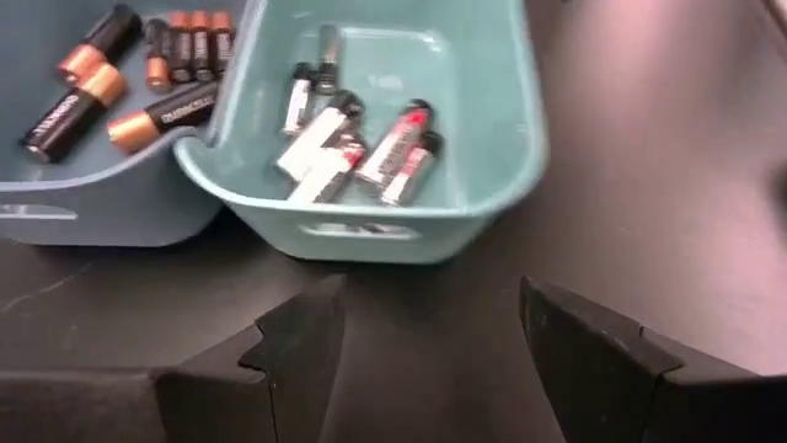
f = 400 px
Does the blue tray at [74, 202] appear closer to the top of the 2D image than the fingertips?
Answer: Yes
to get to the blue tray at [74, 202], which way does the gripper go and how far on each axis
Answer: Left: 10.9 cm, up: 2.1 cm and forward: 1.9 cm
